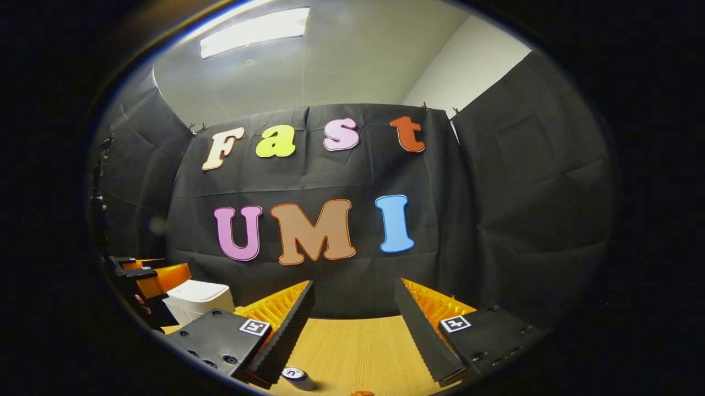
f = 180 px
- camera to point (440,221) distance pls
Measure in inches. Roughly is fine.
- Roughly 32 in
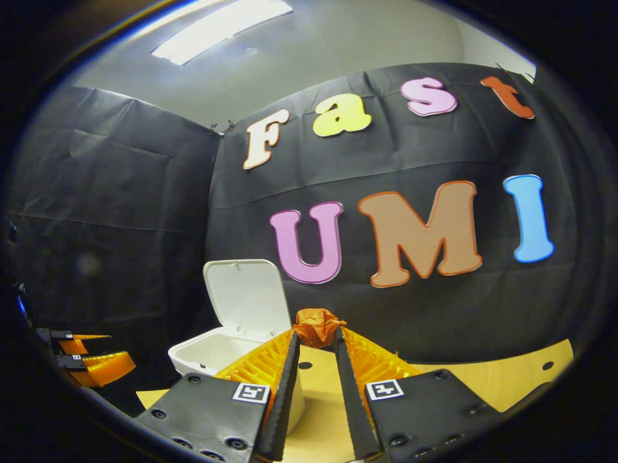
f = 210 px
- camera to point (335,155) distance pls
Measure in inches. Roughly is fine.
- Roughly 29 in
